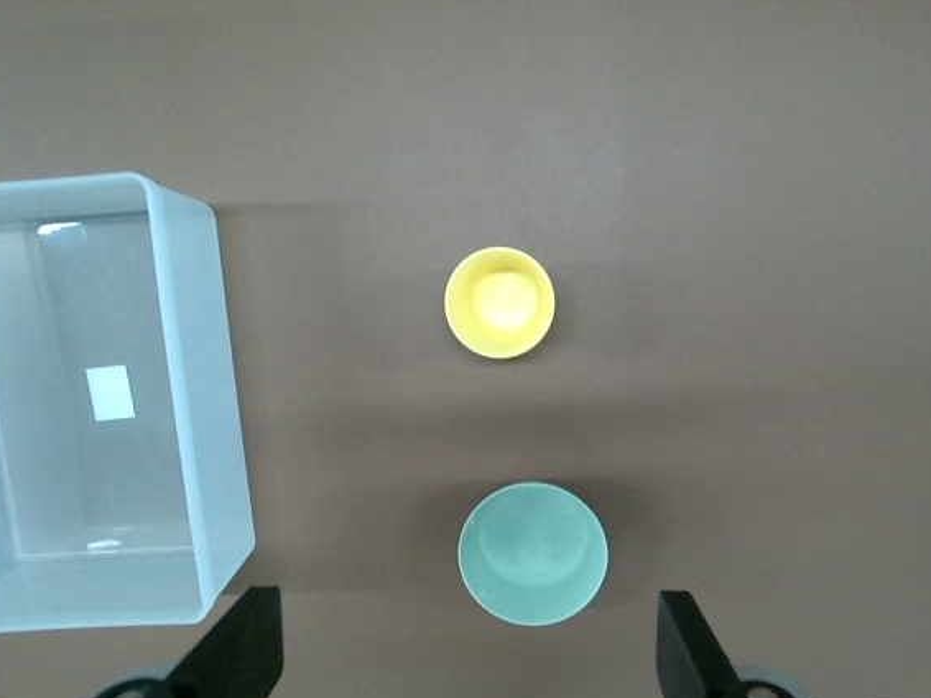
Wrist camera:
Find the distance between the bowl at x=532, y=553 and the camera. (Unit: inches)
21.6 inches
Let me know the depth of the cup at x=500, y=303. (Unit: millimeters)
514 millimeters
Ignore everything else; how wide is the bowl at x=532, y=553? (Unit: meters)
0.123 meters
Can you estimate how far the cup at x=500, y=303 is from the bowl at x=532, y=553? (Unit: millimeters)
216 millimeters
